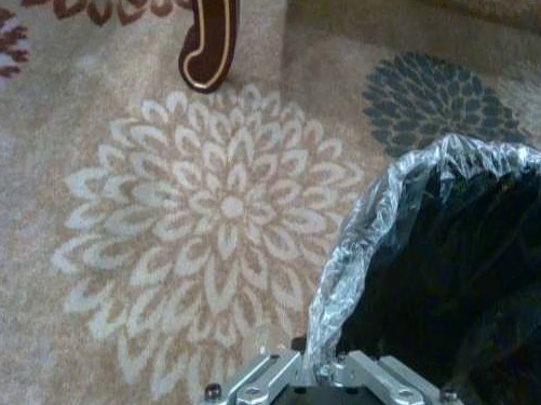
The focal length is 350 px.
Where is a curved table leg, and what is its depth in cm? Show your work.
Pixel: (210, 28)
Opposite edges: (192, 27), (236, 31)
Span in pixels = sqrt((236 - 192)^2 + (31 - 27)^2) = 44 px
Real span: about 6.8 cm
Distance from the camera = focal length * real span / span in pixels = 350 * 6.8 / 44 = 54.1 cm
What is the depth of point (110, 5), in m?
0.666
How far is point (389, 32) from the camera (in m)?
0.817
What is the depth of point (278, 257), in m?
0.483
